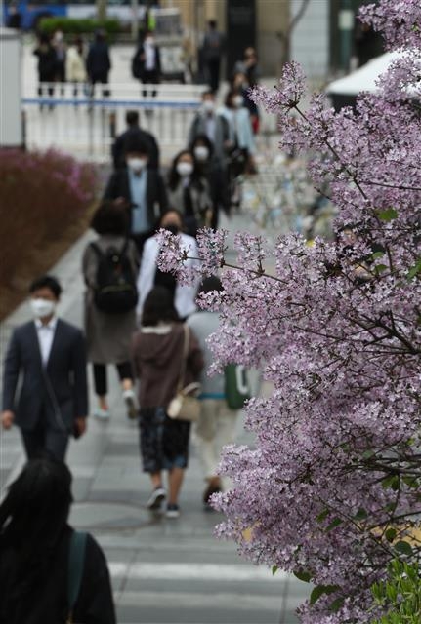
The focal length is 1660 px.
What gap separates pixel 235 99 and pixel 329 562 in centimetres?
2209

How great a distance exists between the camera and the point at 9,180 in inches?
800

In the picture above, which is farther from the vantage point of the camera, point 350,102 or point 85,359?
point 350,102

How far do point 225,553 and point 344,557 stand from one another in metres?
7.11

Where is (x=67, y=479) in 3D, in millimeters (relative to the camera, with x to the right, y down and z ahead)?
(-476, 560, 5531)

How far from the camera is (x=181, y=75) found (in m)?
42.1

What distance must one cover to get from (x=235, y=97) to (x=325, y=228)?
9882mm

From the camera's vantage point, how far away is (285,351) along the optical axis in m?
3.23

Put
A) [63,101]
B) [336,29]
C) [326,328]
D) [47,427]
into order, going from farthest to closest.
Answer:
[336,29] > [63,101] > [47,427] > [326,328]

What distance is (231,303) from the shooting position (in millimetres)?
3242

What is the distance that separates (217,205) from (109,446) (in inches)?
221

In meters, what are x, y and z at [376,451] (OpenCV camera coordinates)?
(0.33, 0.28, 3.31)

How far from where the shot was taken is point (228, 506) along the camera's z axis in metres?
3.38

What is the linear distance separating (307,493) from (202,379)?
768 cm

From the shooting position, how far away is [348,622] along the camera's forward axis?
3363 mm

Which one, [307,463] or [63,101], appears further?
[63,101]

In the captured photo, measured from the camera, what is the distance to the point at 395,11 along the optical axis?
3.33 metres

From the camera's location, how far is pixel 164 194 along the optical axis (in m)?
15.7

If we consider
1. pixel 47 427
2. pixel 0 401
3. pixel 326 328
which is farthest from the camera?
pixel 0 401

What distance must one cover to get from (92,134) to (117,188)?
1255 cm

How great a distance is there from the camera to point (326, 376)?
320 cm

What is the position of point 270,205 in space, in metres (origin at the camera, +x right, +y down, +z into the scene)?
(0.74, -1.32, 20.47)

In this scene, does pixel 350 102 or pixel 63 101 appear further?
pixel 63 101
